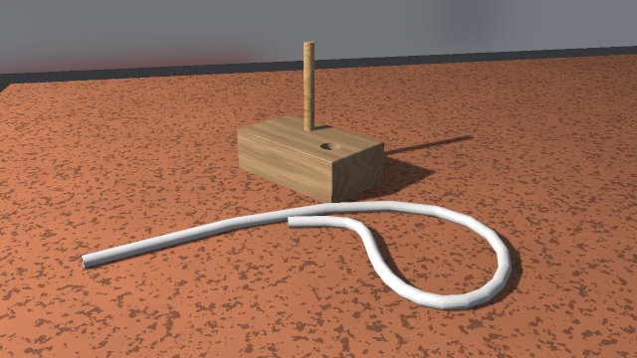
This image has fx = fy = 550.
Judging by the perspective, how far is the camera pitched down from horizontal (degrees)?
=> 23
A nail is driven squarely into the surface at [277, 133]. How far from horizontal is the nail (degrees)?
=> 90
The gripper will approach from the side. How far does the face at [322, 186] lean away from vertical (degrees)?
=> 0
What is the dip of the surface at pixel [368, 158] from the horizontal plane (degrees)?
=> 90
